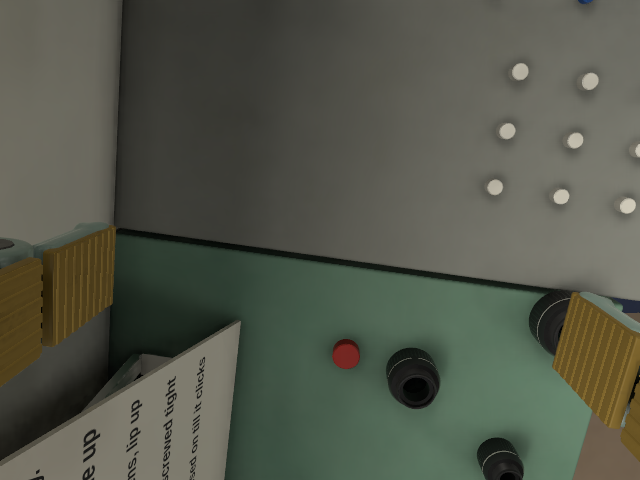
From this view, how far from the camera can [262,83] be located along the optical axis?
17.76 inches

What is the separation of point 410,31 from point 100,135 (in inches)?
11.13

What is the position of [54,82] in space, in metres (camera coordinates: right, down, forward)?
(-0.187, -0.111, 0.357)

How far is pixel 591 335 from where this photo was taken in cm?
17.6

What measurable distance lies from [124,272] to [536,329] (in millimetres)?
399

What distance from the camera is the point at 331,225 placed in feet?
1.569

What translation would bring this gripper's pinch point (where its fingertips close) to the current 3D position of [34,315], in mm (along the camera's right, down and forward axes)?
(-91, 0, -50)

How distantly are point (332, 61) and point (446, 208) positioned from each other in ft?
0.553

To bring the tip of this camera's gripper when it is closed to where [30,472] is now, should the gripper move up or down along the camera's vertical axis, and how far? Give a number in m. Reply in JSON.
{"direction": "down", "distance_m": 0.112}

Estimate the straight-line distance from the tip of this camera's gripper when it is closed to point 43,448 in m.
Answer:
0.221

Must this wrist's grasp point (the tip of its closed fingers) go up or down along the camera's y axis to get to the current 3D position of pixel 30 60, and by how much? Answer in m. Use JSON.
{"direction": "up", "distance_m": 0.138}

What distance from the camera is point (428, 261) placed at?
483mm

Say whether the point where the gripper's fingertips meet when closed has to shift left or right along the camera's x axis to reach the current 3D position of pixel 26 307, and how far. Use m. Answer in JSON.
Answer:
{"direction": "left", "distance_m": 0.090}

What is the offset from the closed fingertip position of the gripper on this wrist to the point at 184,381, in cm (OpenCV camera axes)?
(-12.1, 9.7, 22.8)

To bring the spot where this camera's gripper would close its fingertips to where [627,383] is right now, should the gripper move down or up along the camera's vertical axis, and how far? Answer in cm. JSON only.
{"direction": "down", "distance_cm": 2.2}

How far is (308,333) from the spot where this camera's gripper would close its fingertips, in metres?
0.314

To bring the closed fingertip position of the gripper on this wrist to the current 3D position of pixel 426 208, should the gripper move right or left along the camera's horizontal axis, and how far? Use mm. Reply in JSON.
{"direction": "right", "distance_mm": 92}

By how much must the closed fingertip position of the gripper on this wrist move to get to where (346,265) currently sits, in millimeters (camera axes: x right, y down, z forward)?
(19, 2, 291)

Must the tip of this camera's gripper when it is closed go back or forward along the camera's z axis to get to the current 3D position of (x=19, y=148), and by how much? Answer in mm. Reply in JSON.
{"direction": "forward", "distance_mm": 129}

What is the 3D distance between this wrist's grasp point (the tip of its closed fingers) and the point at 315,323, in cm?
30.9
